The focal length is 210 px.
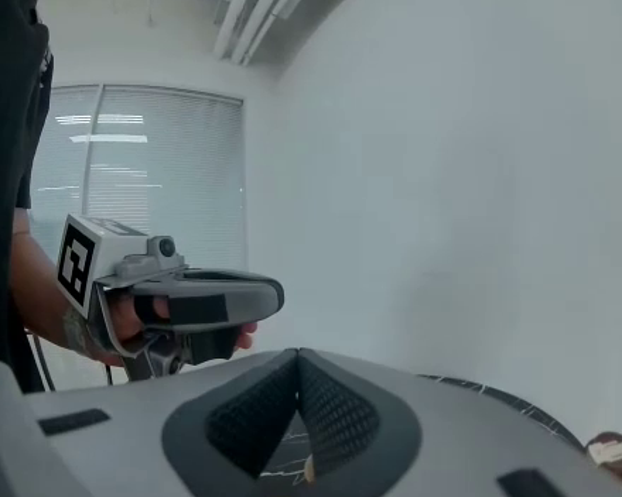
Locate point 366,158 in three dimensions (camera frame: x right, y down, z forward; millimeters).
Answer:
(247, -390, 878)

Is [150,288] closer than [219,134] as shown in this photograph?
Yes

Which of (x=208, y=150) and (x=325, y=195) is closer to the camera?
(x=325, y=195)

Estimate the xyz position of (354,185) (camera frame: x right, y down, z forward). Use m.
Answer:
(0.199, -0.287, 0.945)

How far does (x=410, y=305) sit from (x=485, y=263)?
1.018 feet

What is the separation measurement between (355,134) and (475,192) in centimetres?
59.0

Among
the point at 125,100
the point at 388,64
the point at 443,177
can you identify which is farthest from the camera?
the point at 125,100

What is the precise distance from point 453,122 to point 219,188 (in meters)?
1.377

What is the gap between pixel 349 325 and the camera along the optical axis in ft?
3.195

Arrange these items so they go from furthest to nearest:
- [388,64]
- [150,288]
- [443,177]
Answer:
[388,64]
[443,177]
[150,288]

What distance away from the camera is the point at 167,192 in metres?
1.211

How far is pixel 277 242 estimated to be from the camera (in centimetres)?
150.5

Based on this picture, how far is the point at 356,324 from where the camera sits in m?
0.944

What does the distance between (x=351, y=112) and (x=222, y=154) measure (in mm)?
949

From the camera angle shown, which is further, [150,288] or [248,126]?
[248,126]

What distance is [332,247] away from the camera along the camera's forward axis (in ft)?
3.520

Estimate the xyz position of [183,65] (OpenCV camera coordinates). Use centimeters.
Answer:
(-95.2, -140.0, 114.8)

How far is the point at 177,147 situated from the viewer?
3.981ft

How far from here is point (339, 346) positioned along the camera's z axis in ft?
3.335

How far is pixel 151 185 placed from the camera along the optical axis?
1.154 m

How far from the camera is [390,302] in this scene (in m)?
0.822

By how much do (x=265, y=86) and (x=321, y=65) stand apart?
660 millimetres

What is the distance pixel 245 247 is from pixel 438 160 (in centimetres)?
129.4
